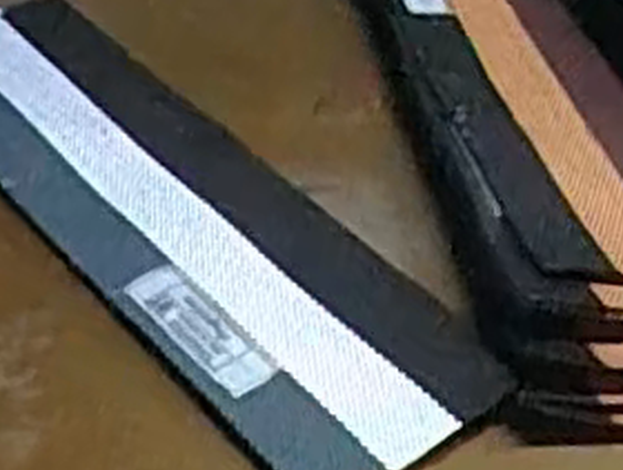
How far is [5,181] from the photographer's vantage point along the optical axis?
48.4 cm

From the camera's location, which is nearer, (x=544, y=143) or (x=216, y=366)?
(x=216, y=366)

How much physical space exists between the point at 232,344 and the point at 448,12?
0.635 feet

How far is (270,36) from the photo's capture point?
0.634m

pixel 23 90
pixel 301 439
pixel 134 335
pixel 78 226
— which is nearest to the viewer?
pixel 301 439

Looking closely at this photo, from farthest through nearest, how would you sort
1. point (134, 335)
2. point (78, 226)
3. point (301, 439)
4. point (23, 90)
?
point (23, 90) → point (78, 226) → point (134, 335) → point (301, 439)

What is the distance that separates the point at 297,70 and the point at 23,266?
8.39 inches

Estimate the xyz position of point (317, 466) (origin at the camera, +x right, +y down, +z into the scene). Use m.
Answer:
(0.002, 0.065, 0.377)

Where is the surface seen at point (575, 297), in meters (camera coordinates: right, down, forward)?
(0.080, 0.019, 0.402)

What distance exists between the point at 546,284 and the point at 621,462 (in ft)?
0.200

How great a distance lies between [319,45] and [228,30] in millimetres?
51

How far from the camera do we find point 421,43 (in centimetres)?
55.4

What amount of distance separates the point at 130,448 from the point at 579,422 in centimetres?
13.0

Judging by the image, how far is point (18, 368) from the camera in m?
0.413

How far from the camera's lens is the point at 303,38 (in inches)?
24.58

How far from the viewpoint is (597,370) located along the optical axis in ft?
1.288

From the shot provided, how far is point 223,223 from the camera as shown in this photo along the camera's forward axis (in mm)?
466

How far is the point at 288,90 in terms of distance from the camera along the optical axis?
0.637m

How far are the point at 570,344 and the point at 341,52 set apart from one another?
0.254m

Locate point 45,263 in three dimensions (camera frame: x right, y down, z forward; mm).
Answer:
(-88, 10, 457)

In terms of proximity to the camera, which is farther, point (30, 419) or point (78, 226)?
point (78, 226)

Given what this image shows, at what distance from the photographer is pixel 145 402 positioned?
1.325 feet

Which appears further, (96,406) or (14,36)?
(14,36)
